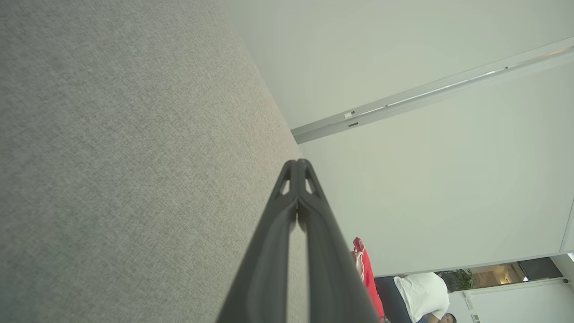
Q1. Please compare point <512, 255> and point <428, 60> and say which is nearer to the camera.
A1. Point <428, 60>

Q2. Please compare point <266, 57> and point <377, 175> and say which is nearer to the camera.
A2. Point <266, 57>

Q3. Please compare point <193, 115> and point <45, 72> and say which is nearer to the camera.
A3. Point <45, 72>

